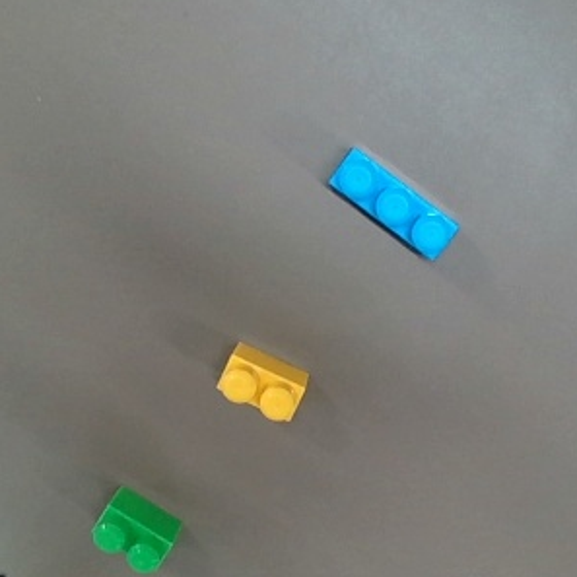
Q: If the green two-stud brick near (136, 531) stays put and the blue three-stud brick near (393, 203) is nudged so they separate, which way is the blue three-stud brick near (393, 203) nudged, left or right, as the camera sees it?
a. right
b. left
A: a.
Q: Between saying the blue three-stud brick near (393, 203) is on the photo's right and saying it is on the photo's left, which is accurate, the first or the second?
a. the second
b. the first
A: b.
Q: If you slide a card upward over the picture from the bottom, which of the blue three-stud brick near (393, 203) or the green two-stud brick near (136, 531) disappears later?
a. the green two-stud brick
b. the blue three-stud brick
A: b.
